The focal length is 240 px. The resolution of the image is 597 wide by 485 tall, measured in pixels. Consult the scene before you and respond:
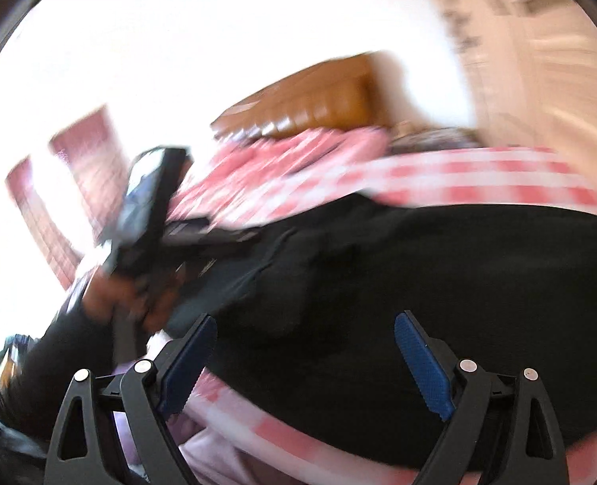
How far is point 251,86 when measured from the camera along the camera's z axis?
1.840 m

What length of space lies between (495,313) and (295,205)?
40.8 cm

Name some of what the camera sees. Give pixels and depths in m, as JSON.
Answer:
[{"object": "pants", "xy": [424, 289], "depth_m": 0.187}]

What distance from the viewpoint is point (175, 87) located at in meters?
2.211

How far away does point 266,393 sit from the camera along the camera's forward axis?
0.177 meters

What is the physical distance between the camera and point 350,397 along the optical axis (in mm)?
144

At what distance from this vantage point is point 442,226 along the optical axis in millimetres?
235

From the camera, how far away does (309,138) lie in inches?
55.95

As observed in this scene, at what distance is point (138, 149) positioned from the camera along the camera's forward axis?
3240 mm

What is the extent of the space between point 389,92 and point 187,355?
1.848 meters

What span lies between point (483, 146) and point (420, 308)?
4.873 feet

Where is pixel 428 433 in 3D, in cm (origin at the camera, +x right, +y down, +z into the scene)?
(7.9, 11.7, 9.9)

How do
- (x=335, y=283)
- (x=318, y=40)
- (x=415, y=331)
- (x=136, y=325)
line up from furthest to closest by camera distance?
(x=318, y=40) → (x=335, y=283) → (x=136, y=325) → (x=415, y=331)

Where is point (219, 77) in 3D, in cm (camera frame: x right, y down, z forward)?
(-78.9, -162.0, 191.3)

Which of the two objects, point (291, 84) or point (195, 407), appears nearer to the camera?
point (195, 407)

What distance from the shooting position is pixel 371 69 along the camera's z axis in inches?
50.60

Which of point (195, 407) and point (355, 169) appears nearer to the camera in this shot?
point (195, 407)

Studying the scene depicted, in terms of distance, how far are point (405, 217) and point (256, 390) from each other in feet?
0.802
